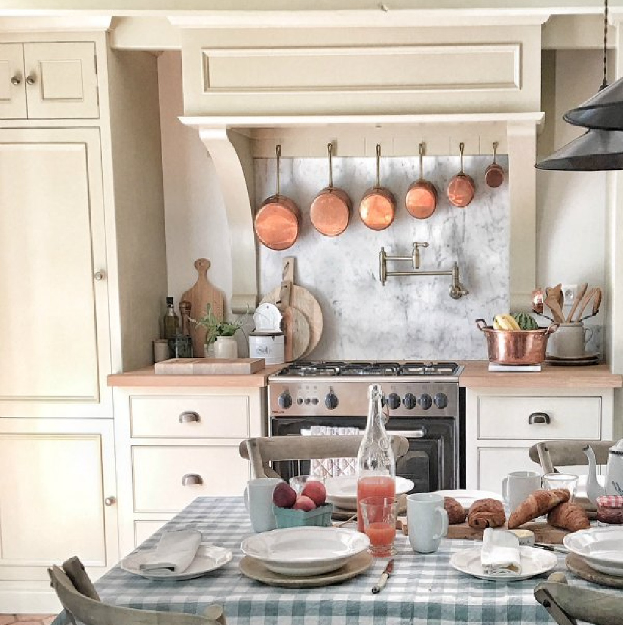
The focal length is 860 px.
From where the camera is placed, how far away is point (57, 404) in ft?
11.2

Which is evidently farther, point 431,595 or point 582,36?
point 582,36

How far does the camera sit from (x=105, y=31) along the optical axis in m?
3.32

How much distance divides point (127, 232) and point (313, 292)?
2.90 feet

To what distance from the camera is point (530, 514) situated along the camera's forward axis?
5.78 ft

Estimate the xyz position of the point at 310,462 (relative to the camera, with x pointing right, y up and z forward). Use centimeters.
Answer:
(0, -54, 311)

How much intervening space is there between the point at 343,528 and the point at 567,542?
17.7 inches

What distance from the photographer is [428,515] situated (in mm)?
1668

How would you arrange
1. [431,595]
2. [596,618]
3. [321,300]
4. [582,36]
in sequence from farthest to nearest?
[321,300], [582,36], [431,595], [596,618]

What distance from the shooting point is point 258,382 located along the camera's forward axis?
3252 millimetres

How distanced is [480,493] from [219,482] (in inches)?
56.6

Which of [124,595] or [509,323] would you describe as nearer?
[124,595]

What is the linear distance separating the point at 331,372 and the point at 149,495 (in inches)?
33.6

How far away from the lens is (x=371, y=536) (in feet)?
5.57

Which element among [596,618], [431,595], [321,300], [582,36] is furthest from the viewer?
[321,300]

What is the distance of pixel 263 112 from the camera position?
3.28 m

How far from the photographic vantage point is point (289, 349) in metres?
3.82

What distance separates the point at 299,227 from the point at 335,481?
186 centimetres

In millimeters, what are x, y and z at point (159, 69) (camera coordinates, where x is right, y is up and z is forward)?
(-682, 1094, 3883)

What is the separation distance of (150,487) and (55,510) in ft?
1.40

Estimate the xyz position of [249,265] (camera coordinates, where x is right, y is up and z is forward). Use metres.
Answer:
(-0.28, 0.21, 3.86)

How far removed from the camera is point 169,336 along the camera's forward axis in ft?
12.6
